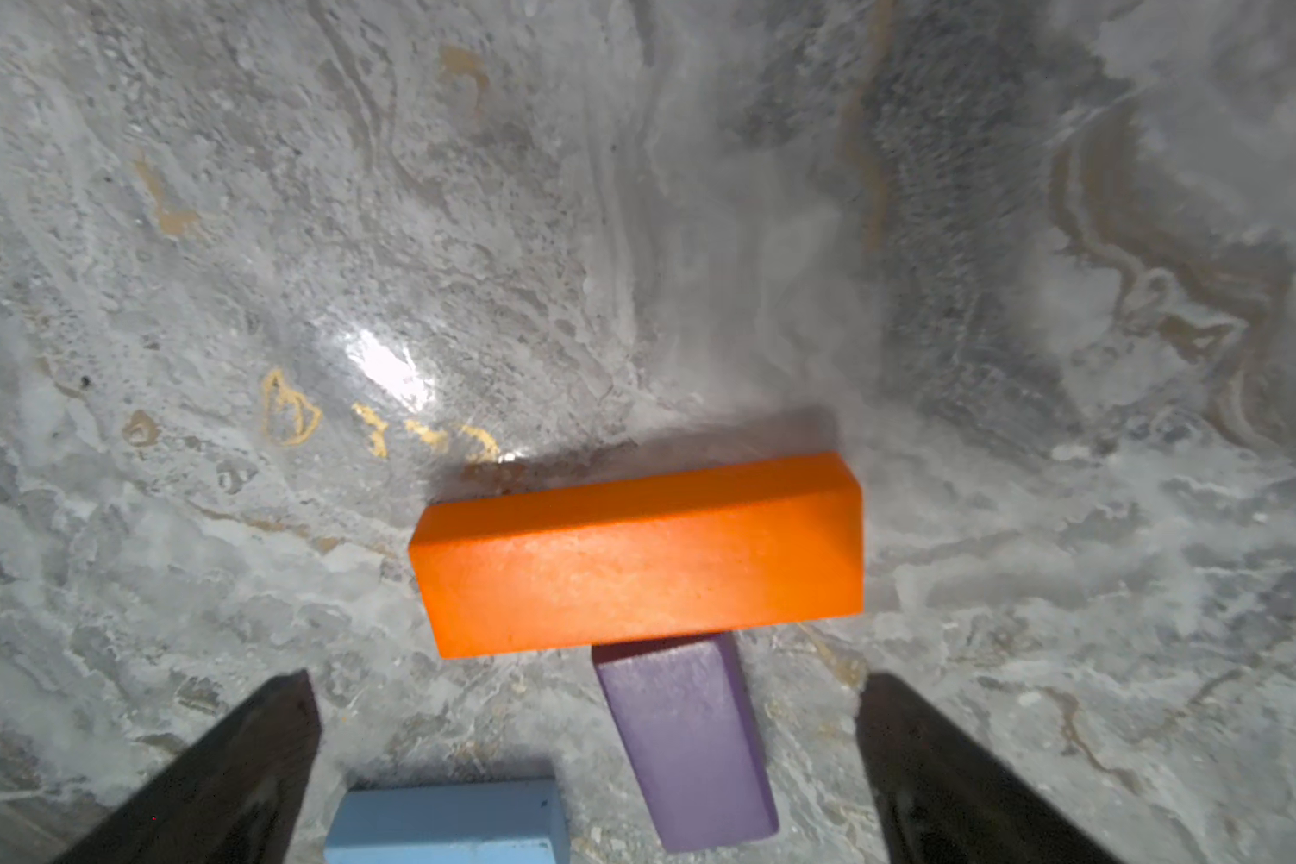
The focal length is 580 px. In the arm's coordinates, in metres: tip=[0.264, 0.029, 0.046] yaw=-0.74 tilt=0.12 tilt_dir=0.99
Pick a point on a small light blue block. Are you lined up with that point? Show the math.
Small light blue block: pixel (446, 848)
Going straight down, the gripper lands at: (587, 597)
Offset right in the picture: about -0.038 m
Offset up in the picture: about -0.079 m
Picture right, in the arm's axes = (cos(yaw), sin(yaw)) = (cos(-0.74), sin(-0.74)) = (0.738, -0.674)
Picture up, in the arm's axes = (-sin(yaw), cos(yaw)) = (0.674, 0.738)
Move = offset right * picture right + offset up * picture up = -0.038 * (0.738, -0.674) + (-0.079) * (0.674, 0.738) = (-0.081, -0.033) m
New position = tip + move = (0.264, 0.029) + (-0.081, -0.033) = (0.183, -0.004) m
Distance to move = sqrt((-0.081)^2 + (-0.033)^2) = 0.087 m
Lined up (within 0.02 m)? 0.087 >= 0.02, so no
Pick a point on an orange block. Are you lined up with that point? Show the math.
Orange block: pixel (635, 553)
Going straight down, the gripper lands at: (587, 597)
Offset right in the picture: about 0.010 m
Offset up in the picture: about 0.010 m
Picture right, in the arm's axes = (cos(yaw), sin(yaw)) = (cos(-0.74), sin(-0.74)) = (0.738, -0.674)
Picture up, in the arm's axes = (-sin(yaw), cos(yaw)) = (0.674, 0.738)
Move = offset right * picture right + offset up * picture up = 0.010 * (0.738, -0.674) + 0.010 * (0.674, 0.738) = (0.014, 0.001) m
New position = tip + move = (0.264, 0.029) + (0.014, 0.001) = (0.278, 0.030) m
Distance to move = sqrt(0.014^2 + 0.001^2) = 0.014 m
Lined up (within 0.02 m)? 0.014 < 0.02, so yes
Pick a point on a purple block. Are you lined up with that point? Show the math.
Purple block: pixel (684, 745)
Going straight down, the gripper lands at: (587, 597)
Offset right in the picture: about 0.022 m
Offset up in the picture: about -0.039 m
Picture right, in the arm's axes = (cos(yaw), sin(yaw)) = (cos(-0.74), sin(-0.74)) = (0.738, -0.674)
Picture up, in the arm's axes = (-sin(yaw), cos(yaw)) = (0.674, 0.738)
Move = offset right * picture right + offset up * picture up = 0.022 * (0.738, -0.674) + (-0.039) * (0.674, 0.738) = (-0.010, -0.044) m
New position = tip + move = (0.264, 0.029) + (-0.010, -0.044) = (0.254, -0.015) m
Distance to move = sqrt((-0.010)^2 + (-0.044)^2) = 0.045 m
Lined up (within 0.02 m)? 0.045 >= 0.02, so no
